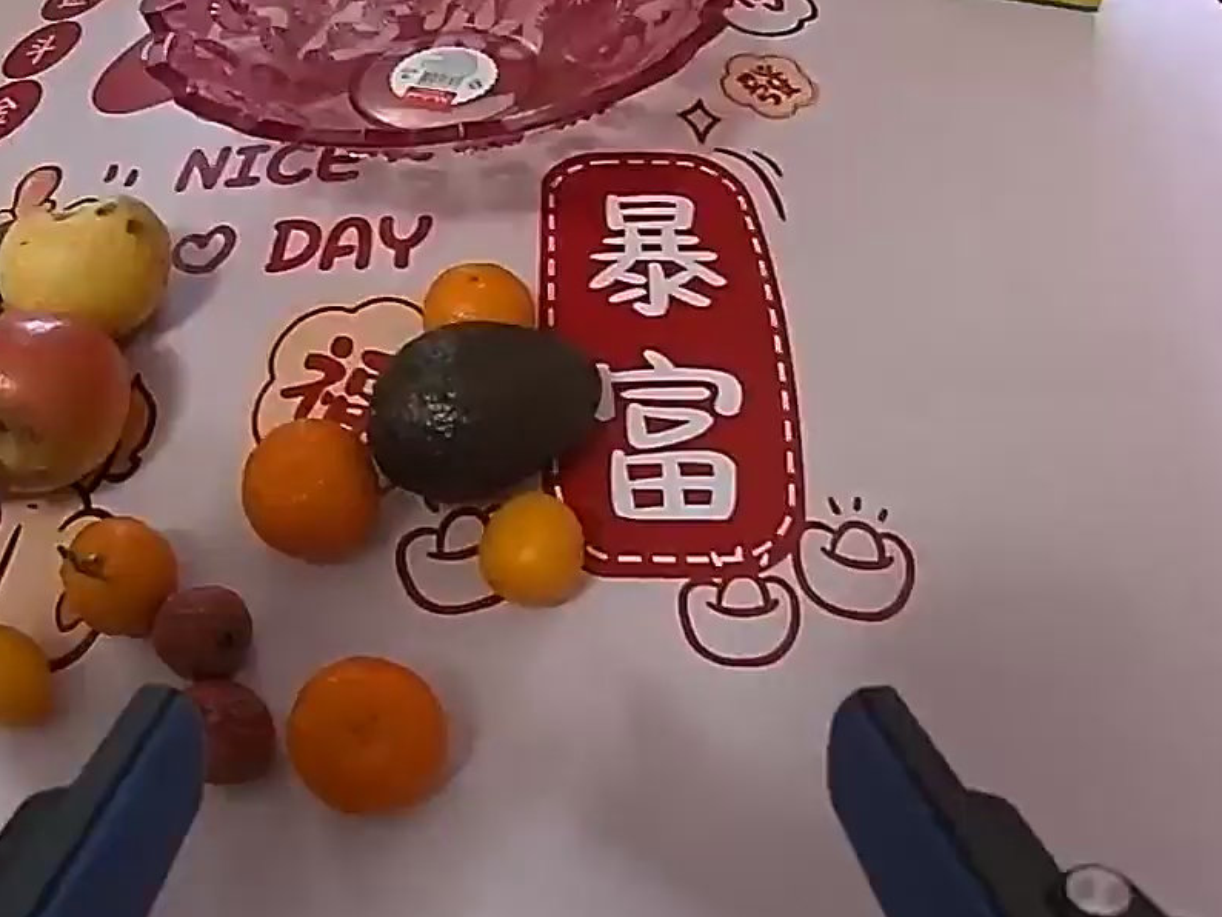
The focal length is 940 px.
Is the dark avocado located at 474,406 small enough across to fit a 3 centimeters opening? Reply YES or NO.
NO.
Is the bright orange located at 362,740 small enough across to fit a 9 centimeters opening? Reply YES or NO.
YES.
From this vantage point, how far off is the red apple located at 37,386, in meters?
0.291 meters.
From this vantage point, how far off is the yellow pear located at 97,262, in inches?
12.9 inches.
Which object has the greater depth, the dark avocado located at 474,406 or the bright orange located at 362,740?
The dark avocado.
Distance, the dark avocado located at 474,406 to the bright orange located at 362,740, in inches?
4.1 inches.
